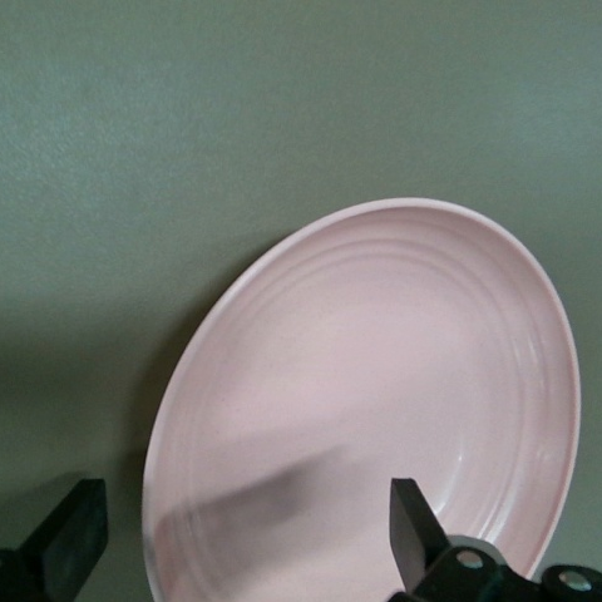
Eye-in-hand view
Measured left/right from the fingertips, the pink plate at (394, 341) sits 2.3 inches right.
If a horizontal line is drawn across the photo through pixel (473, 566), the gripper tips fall above it.
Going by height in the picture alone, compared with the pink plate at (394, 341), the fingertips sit lower.
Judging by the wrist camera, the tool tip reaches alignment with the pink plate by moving up.
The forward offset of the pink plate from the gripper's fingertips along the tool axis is 1.6 inches.
